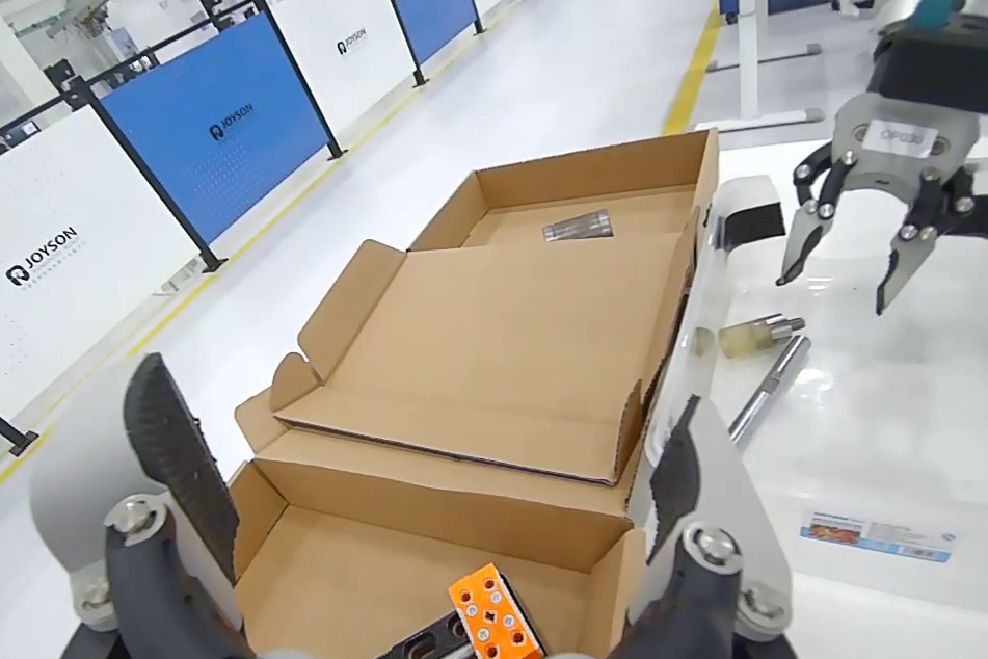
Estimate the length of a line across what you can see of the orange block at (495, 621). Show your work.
True size ≈ 3.2 cm
Edges: (468, 636), (519, 609)
Size in pixels = √((519 − 468)² + (636 − 609)²) = 58 px
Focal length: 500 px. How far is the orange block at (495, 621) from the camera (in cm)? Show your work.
Distance from the camera = focal length × true size ÷ size in pixels = 500 × 3.2 ÷ 58 = 27.6 cm
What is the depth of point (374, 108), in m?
4.222
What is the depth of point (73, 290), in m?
2.546
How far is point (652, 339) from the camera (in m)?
0.373
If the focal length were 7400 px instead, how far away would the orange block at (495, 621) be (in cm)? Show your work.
Distance from the camera = focal length × true size ÷ size in pixels = 7400 × 3.2 ÷ 58 = 408.3 cm
